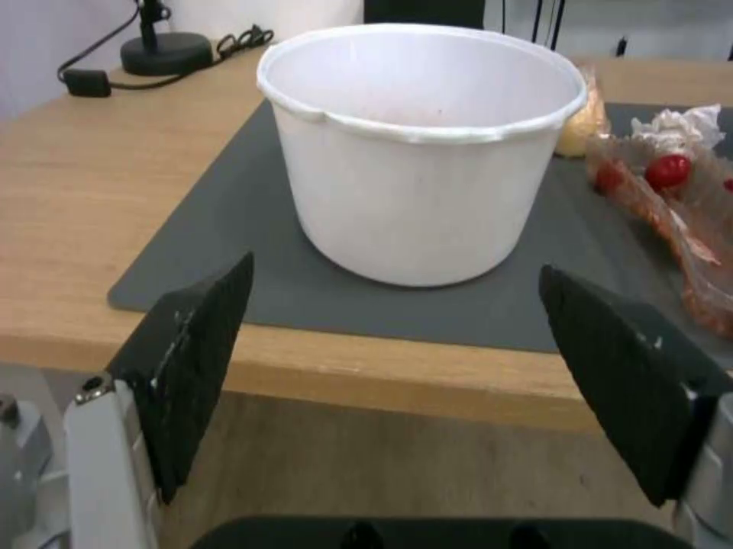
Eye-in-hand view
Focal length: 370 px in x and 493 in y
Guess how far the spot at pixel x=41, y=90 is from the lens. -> 0.820 meters
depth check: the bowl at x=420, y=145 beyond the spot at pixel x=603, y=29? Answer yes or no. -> no
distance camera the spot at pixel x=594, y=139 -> 0.353 meters
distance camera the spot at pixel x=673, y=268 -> 0.269 meters
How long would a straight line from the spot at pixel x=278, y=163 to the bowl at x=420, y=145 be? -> 0.224 meters
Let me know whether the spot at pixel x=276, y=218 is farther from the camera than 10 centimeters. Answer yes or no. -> yes
